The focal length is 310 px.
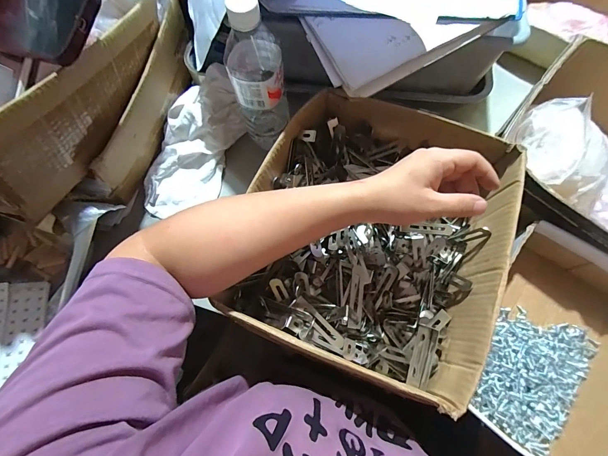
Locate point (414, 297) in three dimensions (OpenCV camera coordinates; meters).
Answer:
(0.138, 0.087, 0.388)

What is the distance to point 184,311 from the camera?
0.891 feet

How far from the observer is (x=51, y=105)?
0.994 feet

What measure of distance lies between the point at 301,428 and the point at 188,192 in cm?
37.1

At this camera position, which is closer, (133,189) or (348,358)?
(348,358)

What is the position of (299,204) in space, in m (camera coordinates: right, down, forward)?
(-0.004, -0.022, 0.291)

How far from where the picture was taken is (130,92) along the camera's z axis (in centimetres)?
40.5

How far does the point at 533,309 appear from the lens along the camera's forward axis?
41.6cm

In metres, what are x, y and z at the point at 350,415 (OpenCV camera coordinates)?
(0.048, 0.191, 0.319)

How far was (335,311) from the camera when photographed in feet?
1.188

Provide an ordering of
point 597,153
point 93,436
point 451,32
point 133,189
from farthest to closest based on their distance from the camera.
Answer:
point 133,189
point 597,153
point 451,32
point 93,436

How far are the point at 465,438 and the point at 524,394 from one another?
0.488 meters

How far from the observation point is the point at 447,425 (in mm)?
773

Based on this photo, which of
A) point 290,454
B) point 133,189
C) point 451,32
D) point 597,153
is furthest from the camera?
point 133,189

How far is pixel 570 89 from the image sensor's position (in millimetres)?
469

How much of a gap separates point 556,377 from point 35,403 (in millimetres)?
506

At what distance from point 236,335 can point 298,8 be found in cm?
74.5

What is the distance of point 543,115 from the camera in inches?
16.15

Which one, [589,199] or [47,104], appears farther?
[589,199]

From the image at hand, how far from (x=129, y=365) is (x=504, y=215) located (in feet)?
1.244

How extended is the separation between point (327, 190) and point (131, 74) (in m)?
0.305

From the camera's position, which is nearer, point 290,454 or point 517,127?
point 290,454

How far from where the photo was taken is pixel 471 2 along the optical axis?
0.353 m
